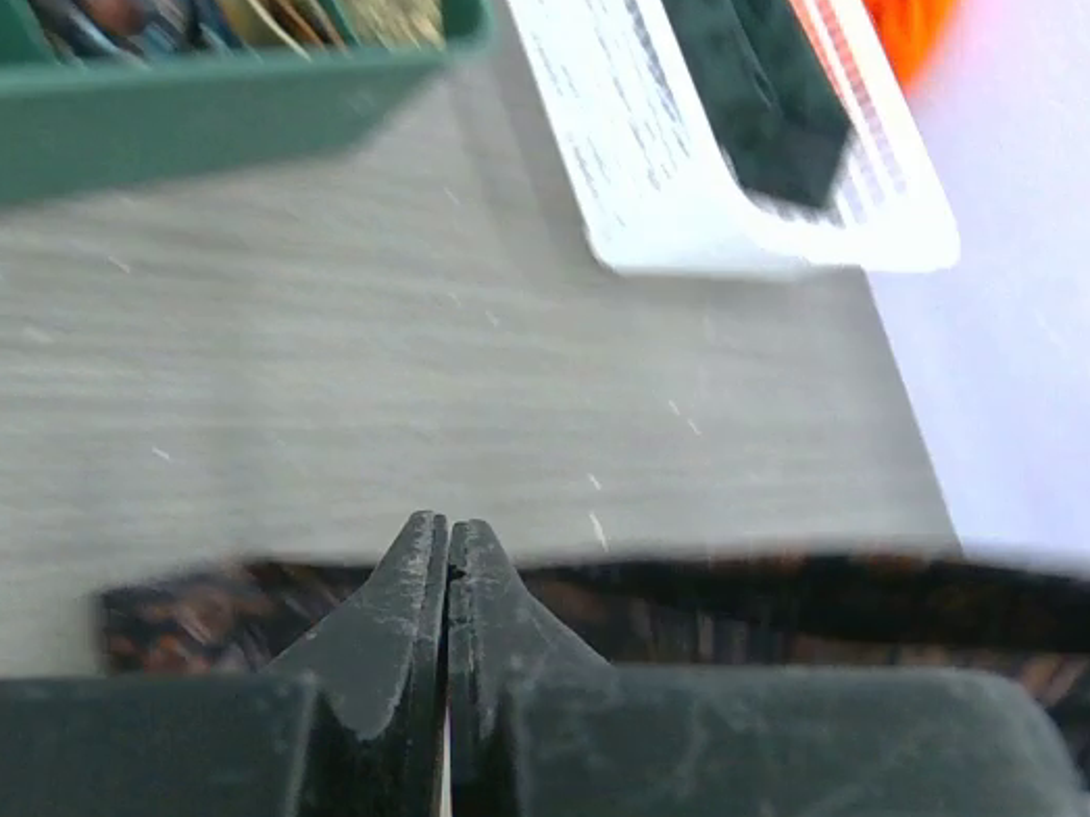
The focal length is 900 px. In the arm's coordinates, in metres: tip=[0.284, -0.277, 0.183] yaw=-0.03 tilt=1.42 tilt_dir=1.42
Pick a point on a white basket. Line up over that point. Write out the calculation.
White basket: at (672, 217)
Spot straight below the gripper: (107, 711)
Error right in the picture: about 0.197 m
Error up in the picture: about 0.243 m
Picture right, in the arm's axes = (cos(yaw), sin(yaw)) = (cos(-0.03), sin(-0.03)) = (1.000, -0.030)
Picture up, in the arm's axes = (-sin(yaw), cos(yaw)) = (0.030, 1.000)
Move = error right * picture right + error up * picture up = 0.197 * (1.000, -0.030) + 0.243 * (0.030, 1.000) = (0.204, 0.237) m
Target = tip + move = (0.284, -0.277) + (0.204, 0.237) = (0.488, -0.040) m
Length of the move = sqrt(0.204^2 + 0.237^2) = 0.313 m
Lined up already (within 0.02 m)? 0.313 >= 0.02, so no
